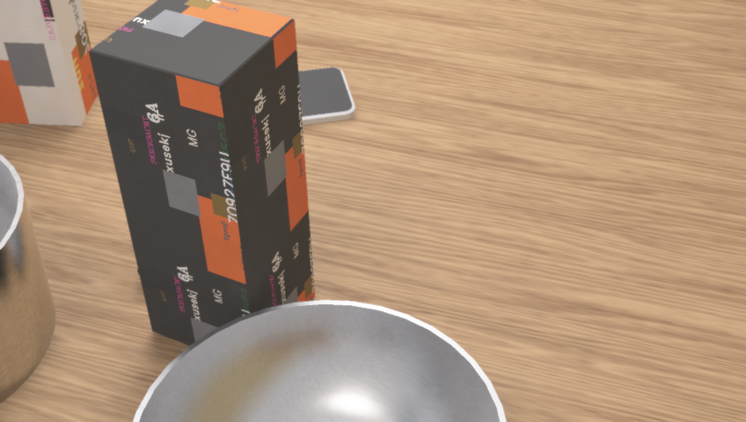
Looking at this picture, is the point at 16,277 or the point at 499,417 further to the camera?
the point at 16,277

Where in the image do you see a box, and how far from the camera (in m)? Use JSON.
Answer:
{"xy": [208, 160], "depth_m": 0.495}

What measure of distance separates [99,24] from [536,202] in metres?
0.454

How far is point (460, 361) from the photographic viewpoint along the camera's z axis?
0.525 meters

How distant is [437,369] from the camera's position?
0.538 meters

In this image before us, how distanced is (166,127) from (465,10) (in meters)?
0.492

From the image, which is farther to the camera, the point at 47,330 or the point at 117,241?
the point at 117,241

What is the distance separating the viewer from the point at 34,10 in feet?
2.371

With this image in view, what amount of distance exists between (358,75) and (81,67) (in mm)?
225

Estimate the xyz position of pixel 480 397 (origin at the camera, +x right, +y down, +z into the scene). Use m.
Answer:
(0.055, 0.096, 0.511)

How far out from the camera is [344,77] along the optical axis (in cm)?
82.3

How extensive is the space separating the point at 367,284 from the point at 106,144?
25.7cm

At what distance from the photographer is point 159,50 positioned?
0.485m

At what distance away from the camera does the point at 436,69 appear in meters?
0.845

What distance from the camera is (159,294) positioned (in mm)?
586

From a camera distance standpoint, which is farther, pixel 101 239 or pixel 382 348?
pixel 101 239

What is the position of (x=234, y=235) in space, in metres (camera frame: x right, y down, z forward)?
(-0.073, 0.013, 0.521)

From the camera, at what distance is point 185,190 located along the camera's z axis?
51.7cm
